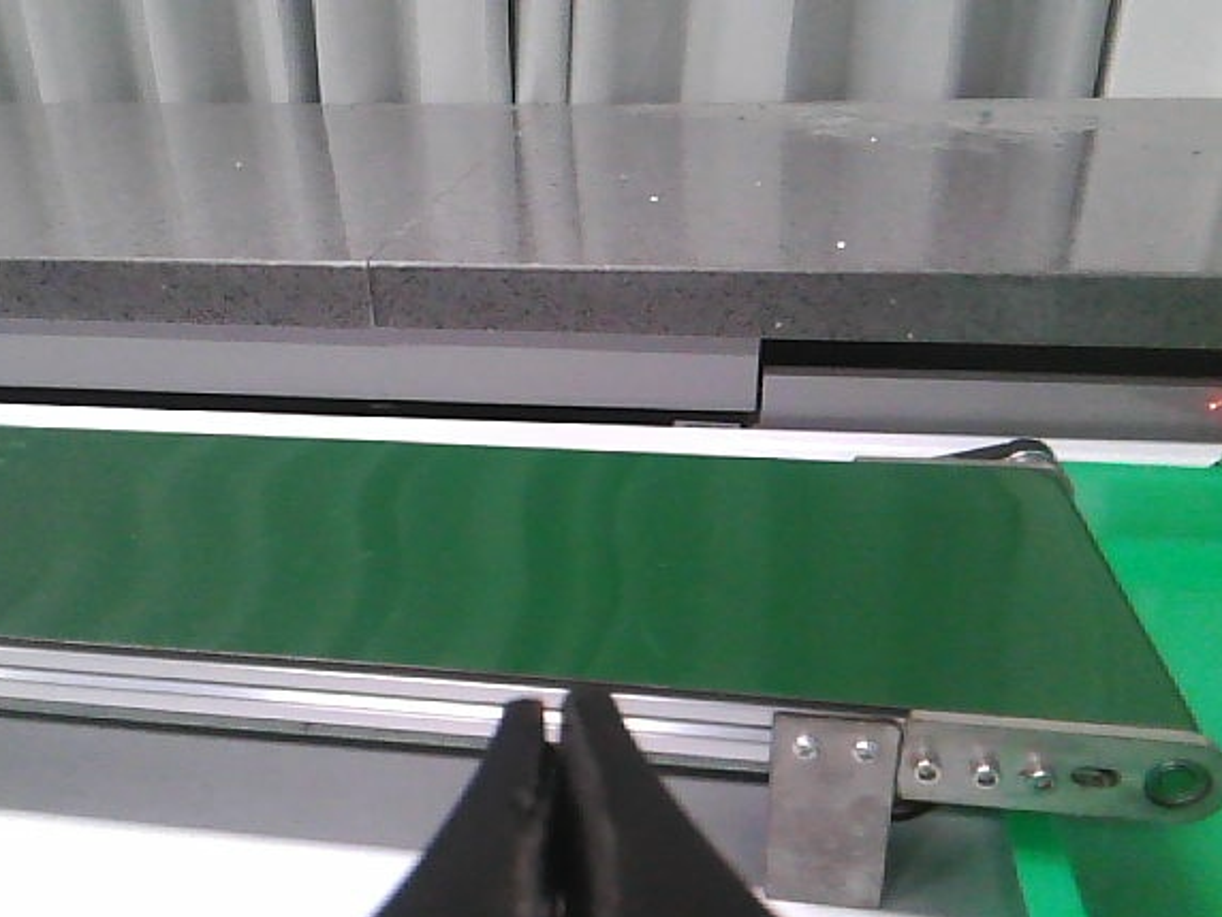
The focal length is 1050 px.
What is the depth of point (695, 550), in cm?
36.4
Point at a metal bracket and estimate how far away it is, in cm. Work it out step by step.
Position in the image: (834, 764)
Edges: (771, 803), (890, 814)
Apparent size = √((890 - 771)² + (814 - 803)²) = 120 px
Real size ≈ 3.3 cm
Depth = focal length · real size / apparent size = 1050 · 3.3 / 120 = 28.9 cm
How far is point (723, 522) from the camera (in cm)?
37.9
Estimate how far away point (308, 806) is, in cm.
36.2
